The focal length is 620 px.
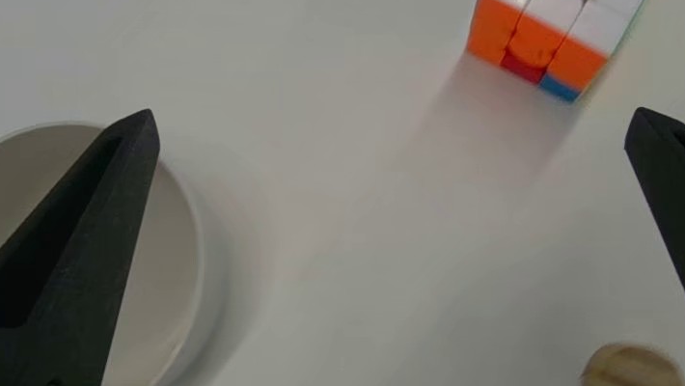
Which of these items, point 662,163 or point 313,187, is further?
point 313,187

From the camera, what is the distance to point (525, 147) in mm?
279

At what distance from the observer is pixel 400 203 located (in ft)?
0.920

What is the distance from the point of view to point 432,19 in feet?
0.969

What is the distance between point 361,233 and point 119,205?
0.186 metres

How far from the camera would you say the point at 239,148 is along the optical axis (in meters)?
0.294

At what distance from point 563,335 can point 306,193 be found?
127mm

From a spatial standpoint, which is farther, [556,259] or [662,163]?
[556,259]

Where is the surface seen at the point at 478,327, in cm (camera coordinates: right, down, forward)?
(5.8, 5.7, 26.7)

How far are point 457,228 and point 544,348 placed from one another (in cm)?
6.1

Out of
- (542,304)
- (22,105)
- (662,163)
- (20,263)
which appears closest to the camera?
(20,263)

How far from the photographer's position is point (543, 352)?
0.262 m

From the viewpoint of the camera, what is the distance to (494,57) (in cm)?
27.9

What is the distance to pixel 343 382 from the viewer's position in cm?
26.9

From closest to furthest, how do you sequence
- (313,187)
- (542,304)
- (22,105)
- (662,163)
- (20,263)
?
(20,263) < (662,163) < (542,304) < (313,187) < (22,105)

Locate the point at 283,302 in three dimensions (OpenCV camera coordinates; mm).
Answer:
(-26, 48, 278)

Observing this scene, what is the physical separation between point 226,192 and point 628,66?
0.639 feet

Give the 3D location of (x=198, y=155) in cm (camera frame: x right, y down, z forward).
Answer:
(-6.8, -1.8, 29.5)

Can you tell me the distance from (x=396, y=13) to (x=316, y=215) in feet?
0.346

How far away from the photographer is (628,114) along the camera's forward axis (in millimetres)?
277

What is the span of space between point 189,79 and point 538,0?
0.547 ft

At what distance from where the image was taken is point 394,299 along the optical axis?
27.3 centimetres

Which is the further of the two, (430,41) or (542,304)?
(430,41)
